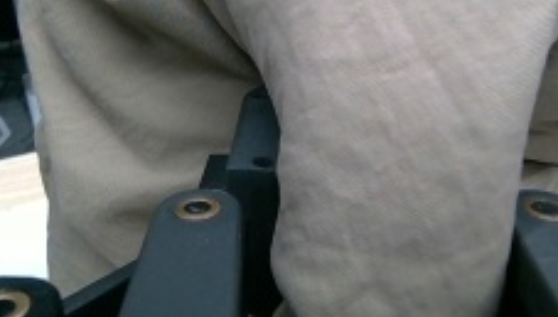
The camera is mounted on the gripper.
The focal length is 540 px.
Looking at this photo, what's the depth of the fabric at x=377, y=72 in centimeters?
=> The range from the camera to the fabric at x=377, y=72 is 6.5 cm.
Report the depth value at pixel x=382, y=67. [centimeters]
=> Along the camera's viewing axis, pixel x=382, y=67 is 6.5 cm out.
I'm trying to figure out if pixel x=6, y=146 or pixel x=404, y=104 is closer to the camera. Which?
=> Of pixel x=6, y=146 and pixel x=404, y=104, the lower depth value goes to pixel x=404, y=104.
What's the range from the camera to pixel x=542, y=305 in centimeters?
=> The camera is separated from pixel x=542, y=305 by 6.3 cm.
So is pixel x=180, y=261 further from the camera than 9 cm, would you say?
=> No
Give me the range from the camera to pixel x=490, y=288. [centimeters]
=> Seen from the camera, pixel x=490, y=288 lies at a depth of 6.8 cm.
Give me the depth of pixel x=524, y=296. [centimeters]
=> The camera is separated from pixel x=524, y=296 by 6.8 cm.
